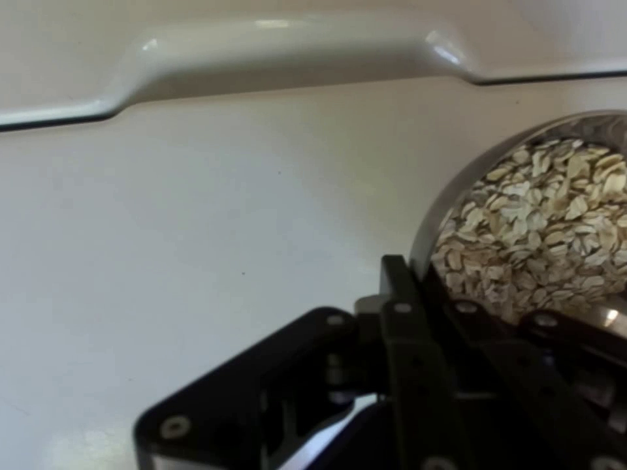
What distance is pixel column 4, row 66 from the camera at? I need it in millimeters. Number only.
189
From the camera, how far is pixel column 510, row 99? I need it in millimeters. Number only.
222
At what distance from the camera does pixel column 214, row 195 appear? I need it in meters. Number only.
0.209
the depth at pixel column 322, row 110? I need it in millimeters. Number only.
210
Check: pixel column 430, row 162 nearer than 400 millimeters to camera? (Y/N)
Y.
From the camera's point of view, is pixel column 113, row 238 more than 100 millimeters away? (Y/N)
Y.
